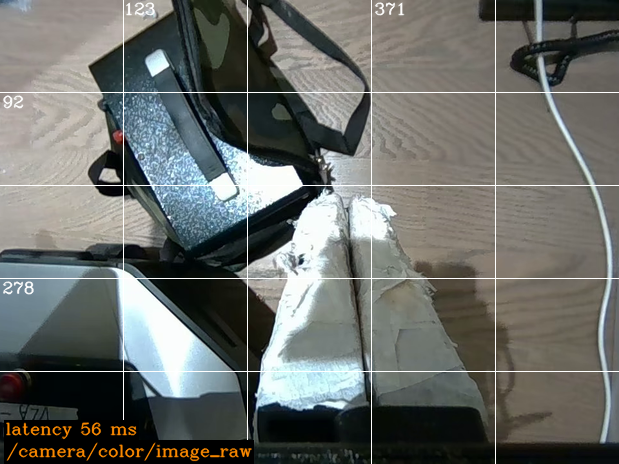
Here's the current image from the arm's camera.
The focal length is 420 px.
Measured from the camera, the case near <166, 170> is 50.2 cm away.
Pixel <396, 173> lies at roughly 62.4 cm from the camera.
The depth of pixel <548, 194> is 60.3 cm.
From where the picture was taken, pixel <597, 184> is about 59.6 cm away.
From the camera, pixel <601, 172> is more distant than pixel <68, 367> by 18.6 cm.
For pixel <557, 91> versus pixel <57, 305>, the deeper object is pixel <557, 91>.
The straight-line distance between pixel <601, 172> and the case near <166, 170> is 60.1 cm.
